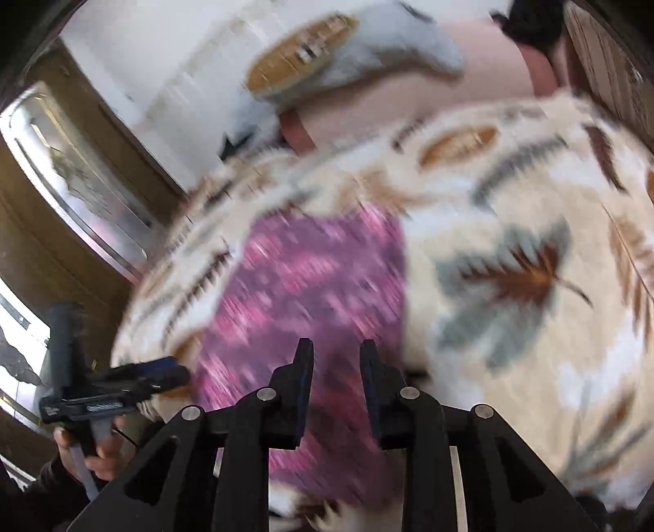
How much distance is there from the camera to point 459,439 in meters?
0.063

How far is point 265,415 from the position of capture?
2.83 inches

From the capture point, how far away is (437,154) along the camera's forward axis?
330 millimetres

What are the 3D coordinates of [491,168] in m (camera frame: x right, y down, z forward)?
(0.208, -0.145, 0.258)

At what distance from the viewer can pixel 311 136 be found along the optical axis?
2.000 feet

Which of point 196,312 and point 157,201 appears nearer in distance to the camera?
point 196,312

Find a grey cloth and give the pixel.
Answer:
(393, 45)

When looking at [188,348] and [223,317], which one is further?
[188,348]

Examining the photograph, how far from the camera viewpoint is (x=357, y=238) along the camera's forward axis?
241mm

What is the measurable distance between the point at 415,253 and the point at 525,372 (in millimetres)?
153

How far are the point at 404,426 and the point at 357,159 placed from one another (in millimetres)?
451

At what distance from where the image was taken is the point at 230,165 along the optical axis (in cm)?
72.0

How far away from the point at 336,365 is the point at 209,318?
0.836 feet

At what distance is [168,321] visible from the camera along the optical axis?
16.04 inches

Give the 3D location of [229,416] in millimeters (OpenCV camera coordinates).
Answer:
(-35, 46, 72)

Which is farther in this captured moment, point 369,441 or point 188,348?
point 188,348

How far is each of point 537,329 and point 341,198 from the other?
0.313 metres

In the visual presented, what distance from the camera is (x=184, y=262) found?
52.0 centimetres
